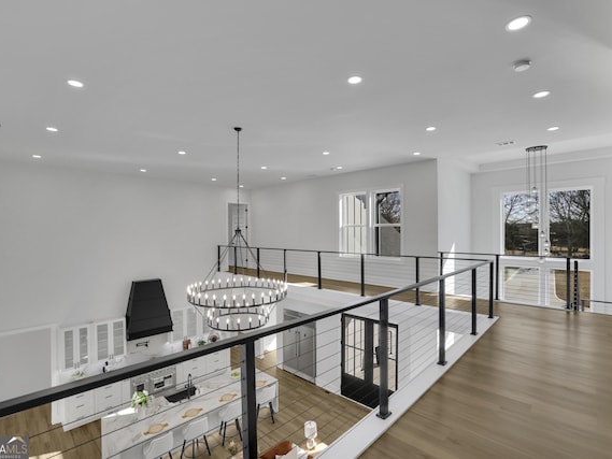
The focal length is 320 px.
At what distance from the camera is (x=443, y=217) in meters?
6.26

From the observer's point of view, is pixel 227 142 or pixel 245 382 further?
pixel 227 142

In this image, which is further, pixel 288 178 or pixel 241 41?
pixel 288 178

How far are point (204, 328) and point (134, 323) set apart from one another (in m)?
2.18

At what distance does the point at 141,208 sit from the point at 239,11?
6907mm

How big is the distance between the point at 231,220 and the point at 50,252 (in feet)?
16.7

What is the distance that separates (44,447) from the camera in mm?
5410

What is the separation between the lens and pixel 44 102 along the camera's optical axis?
10.8 ft

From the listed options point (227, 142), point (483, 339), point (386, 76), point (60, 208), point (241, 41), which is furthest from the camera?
point (60, 208)

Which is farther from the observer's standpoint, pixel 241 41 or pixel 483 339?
pixel 483 339

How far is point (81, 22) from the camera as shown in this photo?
6.76ft

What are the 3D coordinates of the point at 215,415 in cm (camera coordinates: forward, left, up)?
(529, 148, -305)

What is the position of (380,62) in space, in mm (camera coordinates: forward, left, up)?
(2607, -597, 1343)

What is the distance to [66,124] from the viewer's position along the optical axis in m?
3.97

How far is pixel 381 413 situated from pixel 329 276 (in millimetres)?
5861

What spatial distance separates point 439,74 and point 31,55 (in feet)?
10.7

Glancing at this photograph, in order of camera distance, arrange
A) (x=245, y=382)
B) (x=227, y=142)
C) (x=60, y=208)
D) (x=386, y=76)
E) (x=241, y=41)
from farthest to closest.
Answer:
(x=60, y=208), (x=227, y=142), (x=386, y=76), (x=241, y=41), (x=245, y=382)

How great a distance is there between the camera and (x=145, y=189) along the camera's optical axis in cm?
791

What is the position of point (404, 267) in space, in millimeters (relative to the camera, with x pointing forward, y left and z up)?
(6659, -2034, -776)

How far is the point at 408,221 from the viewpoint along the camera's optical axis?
6.53m

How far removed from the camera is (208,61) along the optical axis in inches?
101

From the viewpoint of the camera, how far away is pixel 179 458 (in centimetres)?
513

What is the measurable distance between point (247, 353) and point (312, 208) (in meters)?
7.04
